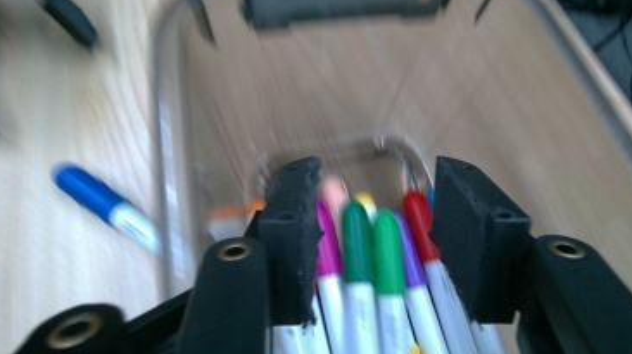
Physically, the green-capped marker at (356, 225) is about 4.3 cm in length.
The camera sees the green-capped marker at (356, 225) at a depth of 20.9 cm.
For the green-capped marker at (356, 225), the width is 1.5 cm.
